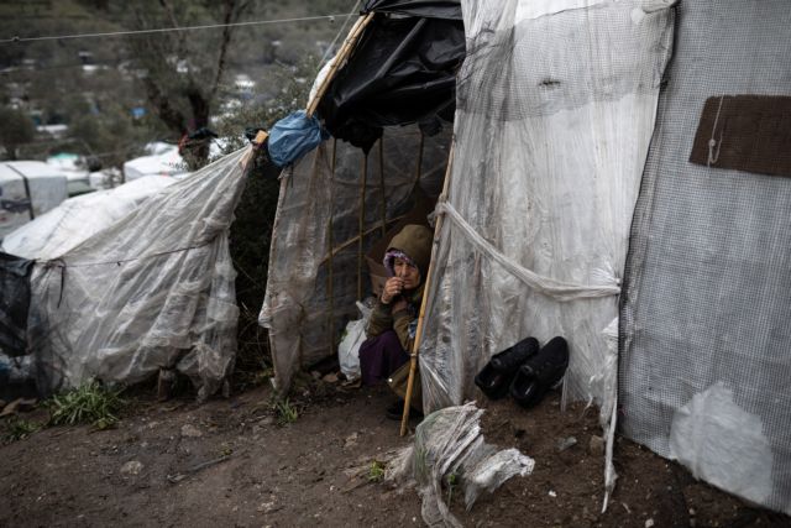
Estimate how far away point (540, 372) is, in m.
2.922
